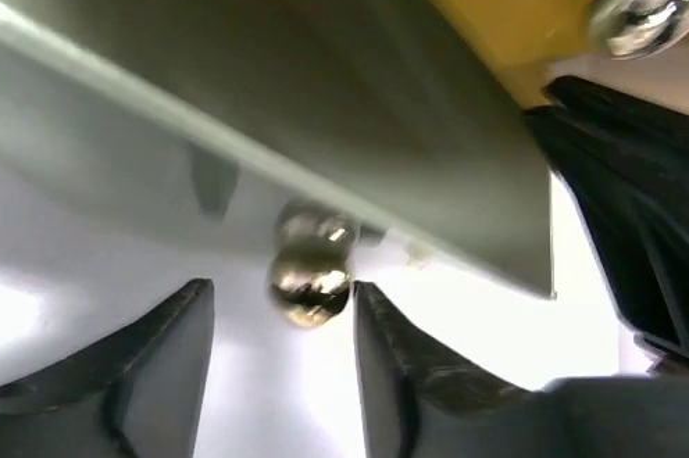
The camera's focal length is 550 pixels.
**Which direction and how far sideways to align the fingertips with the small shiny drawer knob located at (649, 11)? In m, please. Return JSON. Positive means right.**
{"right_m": 0.075}

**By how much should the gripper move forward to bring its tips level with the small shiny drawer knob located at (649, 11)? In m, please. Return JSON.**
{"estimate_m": 0.022}

